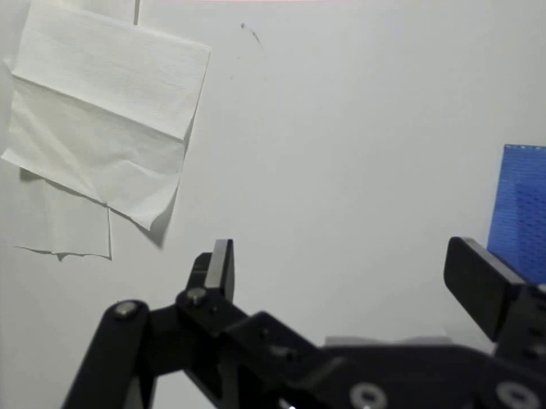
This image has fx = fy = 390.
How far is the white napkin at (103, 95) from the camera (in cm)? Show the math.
Real size ≈ 15.9 cm
Edges: (76, 191), (124, 24)
Size in pixels = √((124 - 76)² + (191 - 24)²) = 174 px
Distance from the camera = focal length × real size / size in pixels = 390 × 15.9 / 174 = 35.6 cm
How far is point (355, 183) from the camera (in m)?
0.260
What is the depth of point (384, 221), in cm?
25.5
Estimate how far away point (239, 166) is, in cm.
29.6
